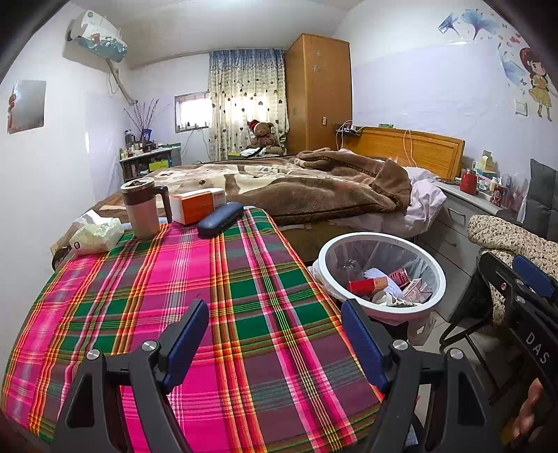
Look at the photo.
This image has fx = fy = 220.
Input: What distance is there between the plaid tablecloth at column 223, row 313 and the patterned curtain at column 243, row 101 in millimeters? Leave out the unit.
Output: 2831
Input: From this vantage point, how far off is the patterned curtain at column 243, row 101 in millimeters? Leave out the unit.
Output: 2297
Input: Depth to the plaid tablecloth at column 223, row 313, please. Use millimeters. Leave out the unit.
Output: 261
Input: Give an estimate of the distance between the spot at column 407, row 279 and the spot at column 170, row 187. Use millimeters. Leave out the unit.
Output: 1222
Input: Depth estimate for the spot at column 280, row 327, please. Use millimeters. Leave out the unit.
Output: 241
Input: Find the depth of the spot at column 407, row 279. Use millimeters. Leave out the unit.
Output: 363
